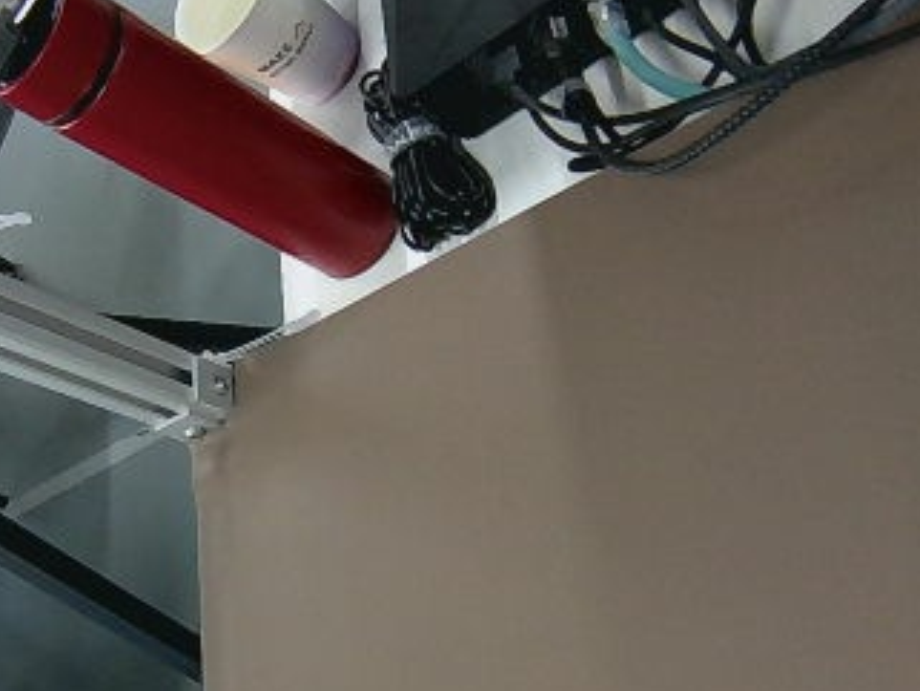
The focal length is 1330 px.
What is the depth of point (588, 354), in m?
0.575
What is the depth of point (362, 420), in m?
0.680
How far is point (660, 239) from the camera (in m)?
0.560
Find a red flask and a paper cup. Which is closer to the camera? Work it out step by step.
Red flask: pixel (196, 124), depth ≈ 66.9 cm
Paper cup: pixel (259, 12), depth ≈ 75.3 cm
Comparison: 66.9 < 75.3
Closer: red flask
